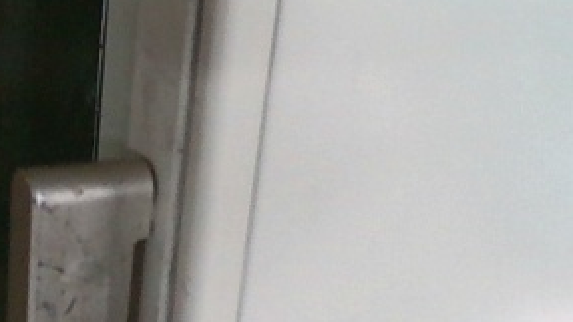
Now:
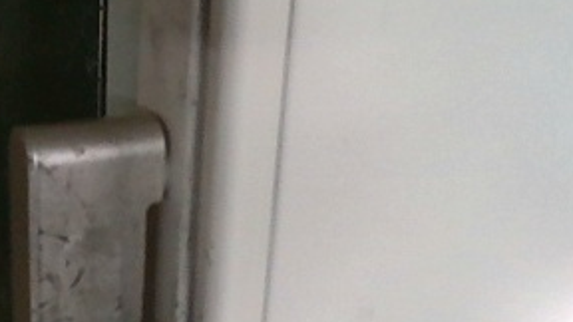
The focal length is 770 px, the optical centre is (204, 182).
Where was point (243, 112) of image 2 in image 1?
[222, 160]
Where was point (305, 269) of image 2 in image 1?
[274, 303]
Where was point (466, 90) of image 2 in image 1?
[429, 146]
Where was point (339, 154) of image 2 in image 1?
[308, 200]
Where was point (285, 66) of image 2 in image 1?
[262, 121]
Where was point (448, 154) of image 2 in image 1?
[411, 202]
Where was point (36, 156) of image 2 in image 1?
[39, 196]
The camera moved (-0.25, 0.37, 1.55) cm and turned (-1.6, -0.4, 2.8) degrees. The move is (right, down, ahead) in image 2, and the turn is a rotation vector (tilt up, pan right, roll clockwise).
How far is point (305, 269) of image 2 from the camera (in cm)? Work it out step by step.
Same point in image 1: (274, 303)
Lens distortion: small
With the camera's turn undone = (274, 303) rotated by (1.6, 0.4, -2.8) degrees = (284, 277)
Parallax in x = 284 − 305 = -21 px
Pixels from centre = 284 − 204 = 80 px
Depth = (focal length × move right − pixels from centre × move ahead) / parallax = (770 × (-0.25) − 80 × 1.55) / (-21) = (-192.5 − 124) / (-21) = -316.5 / (-21) = 15.1 cm
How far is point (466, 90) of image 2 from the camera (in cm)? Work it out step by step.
Same point in image 1: (429, 146)
Lens distortion: small
With the camera's turn undone = (429, 146) rotated by (1.6, 0.4, -2.8) degrees = (433, 113)
Parallax in x = 433 − 466 = -33 px
Pixels from centre = 433 − 204 = 229 px
Depth = (focal length × move right − pixels from centre × move ahead) / parallax = (770 × (-0.25) − 229 × 1.55) / (-33) = (-192.5 − 354.95) / (-33) = -547.45 / (-33) = 16.6 cm
